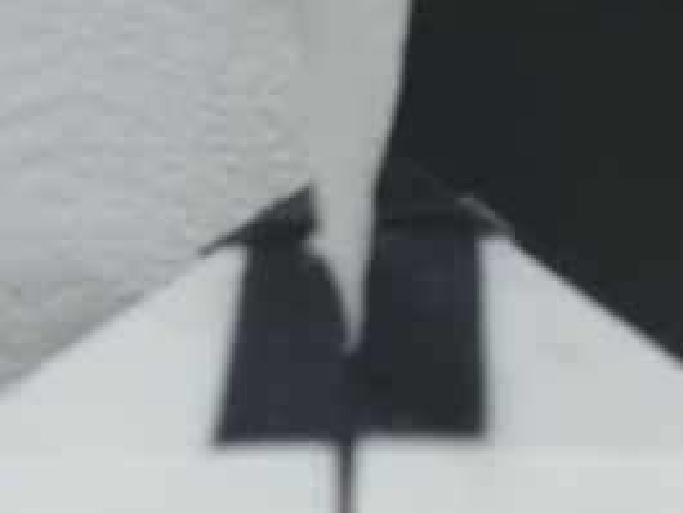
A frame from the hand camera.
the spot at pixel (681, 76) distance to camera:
15.7 inches
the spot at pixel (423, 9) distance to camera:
15.3 inches
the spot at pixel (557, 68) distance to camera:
15.3 inches
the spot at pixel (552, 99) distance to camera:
15.0 inches
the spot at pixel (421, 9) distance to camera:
15.3 inches
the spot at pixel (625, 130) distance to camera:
15.0 inches
